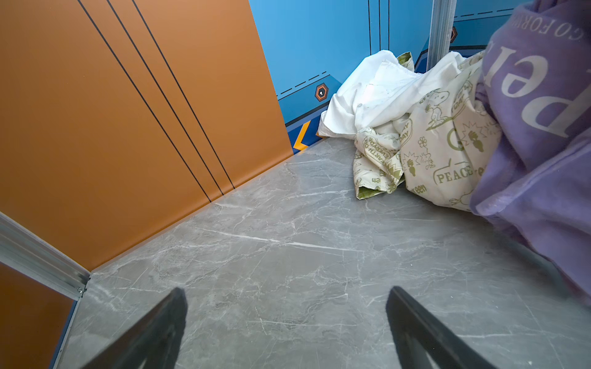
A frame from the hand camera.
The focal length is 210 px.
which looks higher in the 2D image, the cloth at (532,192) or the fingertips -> the cloth at (532,192)
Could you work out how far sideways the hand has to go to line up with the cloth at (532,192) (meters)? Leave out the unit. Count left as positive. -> -0.244
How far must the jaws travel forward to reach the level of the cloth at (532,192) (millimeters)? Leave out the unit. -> 114
